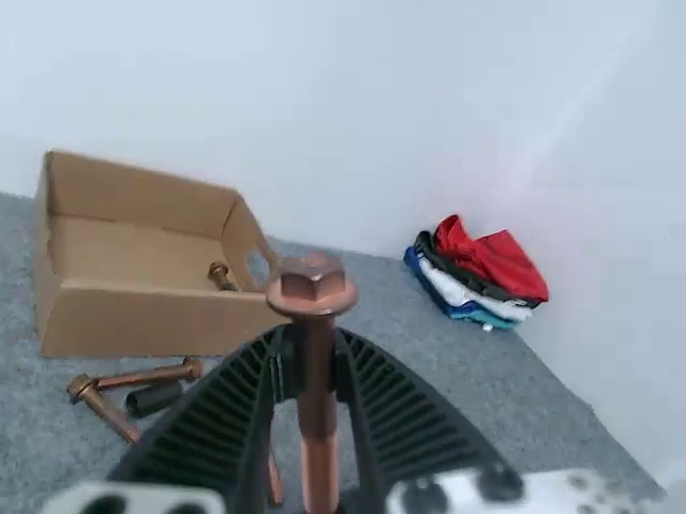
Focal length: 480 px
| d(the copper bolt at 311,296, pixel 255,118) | 0.462 meters |
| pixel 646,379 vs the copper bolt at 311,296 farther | pixel 646,379 |
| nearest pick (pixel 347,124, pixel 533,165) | pixel 347,124 |
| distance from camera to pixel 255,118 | 0.533 meters |
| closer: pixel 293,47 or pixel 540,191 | pixel 293,47 |
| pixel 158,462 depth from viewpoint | 0.080 meters |
